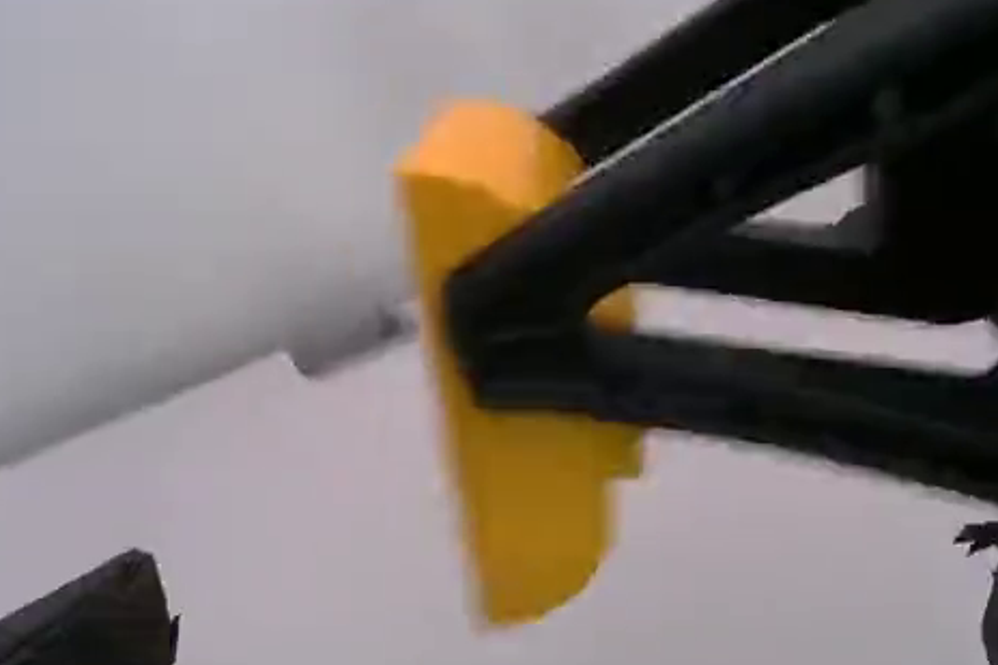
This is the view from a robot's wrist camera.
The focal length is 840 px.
What's the distance between the gripper's fingertips and the yellow-orange lego block at (x=521, y=517)?
Answer: 1.1 centimeters
